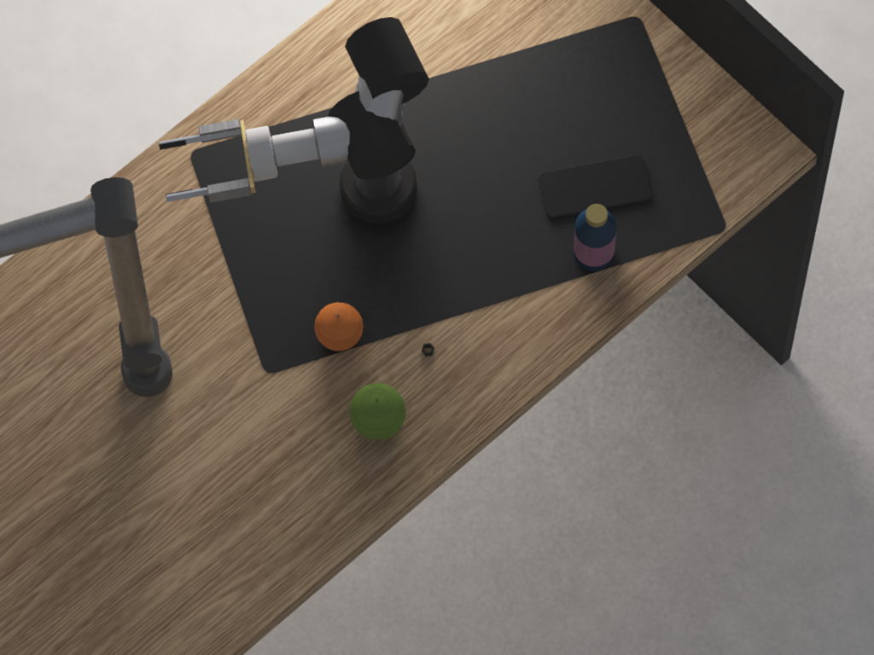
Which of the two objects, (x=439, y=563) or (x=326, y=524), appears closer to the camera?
(x=326, y=524)

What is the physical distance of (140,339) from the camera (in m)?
4.691

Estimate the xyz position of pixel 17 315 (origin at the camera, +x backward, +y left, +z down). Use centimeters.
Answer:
(-489.5, 59.4, -1.6)

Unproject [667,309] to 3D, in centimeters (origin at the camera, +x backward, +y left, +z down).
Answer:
(-570.7, -38.0, -3.0)

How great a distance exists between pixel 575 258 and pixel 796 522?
0.849m

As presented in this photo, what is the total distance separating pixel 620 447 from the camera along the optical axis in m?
5.609

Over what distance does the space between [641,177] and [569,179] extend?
103 mm

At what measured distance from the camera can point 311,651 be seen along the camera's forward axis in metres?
5.474

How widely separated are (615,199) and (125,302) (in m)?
0.776

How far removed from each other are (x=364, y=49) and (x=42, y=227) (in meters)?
0.526

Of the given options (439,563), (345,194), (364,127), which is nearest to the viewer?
(364,127)

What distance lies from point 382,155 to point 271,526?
54.9cm

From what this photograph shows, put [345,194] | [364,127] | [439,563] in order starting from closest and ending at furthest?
[364,127], [345,194], [439,563]

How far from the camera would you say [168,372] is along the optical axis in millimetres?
4821

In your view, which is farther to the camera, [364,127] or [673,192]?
[673,192]

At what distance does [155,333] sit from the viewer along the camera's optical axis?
4.741 m

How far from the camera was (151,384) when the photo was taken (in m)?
4.812

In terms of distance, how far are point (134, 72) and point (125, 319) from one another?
1334mm

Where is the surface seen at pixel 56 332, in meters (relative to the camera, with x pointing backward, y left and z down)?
(-4.884, 0.537, 0.007)

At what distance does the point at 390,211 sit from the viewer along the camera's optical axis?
491.7cm

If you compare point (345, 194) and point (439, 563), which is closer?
point (345, 194)

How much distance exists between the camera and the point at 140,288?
4.561m

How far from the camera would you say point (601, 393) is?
5.647m
